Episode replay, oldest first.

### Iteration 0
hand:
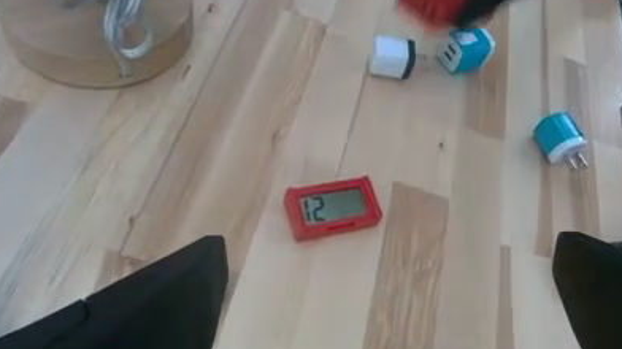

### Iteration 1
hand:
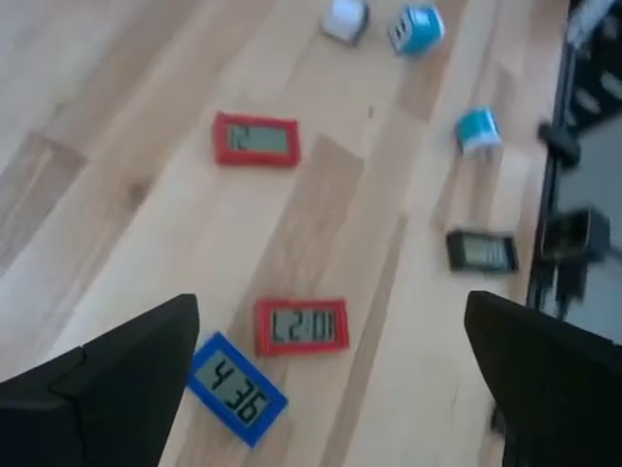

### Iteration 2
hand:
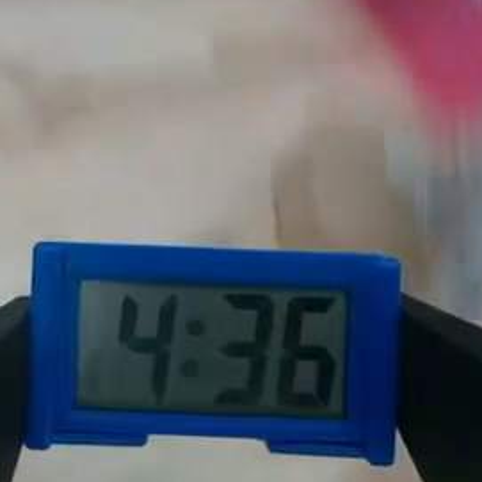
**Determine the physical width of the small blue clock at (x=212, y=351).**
Around 0.029 m

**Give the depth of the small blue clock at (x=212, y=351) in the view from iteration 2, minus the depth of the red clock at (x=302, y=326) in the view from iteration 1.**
-0.193 m

